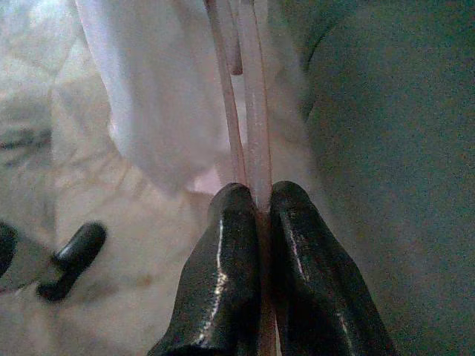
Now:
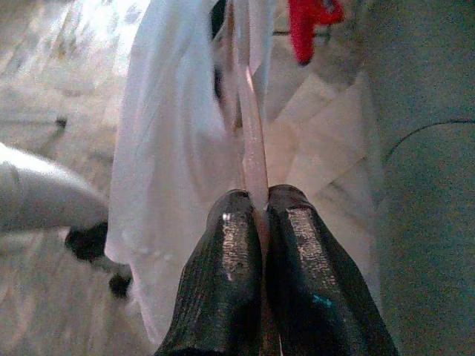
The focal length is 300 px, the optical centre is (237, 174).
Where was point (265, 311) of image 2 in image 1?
on the gripper
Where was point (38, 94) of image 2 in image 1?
out of view
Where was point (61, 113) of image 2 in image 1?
out of view
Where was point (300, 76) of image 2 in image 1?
out of view
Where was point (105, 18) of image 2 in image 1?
out of view
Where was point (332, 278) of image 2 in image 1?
on the gripper
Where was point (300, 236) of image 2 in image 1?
on the gripper
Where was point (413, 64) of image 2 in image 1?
out of view
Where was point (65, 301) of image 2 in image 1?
out of view
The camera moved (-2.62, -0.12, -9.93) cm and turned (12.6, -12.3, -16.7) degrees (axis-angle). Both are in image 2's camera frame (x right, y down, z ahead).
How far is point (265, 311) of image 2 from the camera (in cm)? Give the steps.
In image 1: it moves with the camera, so can't triangulate
Depth by eye ≈ 7.3 cm
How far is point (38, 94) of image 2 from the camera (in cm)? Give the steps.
In image 1: out of view, so can't triangulate
Depth by eye ≈ 114.5 cm
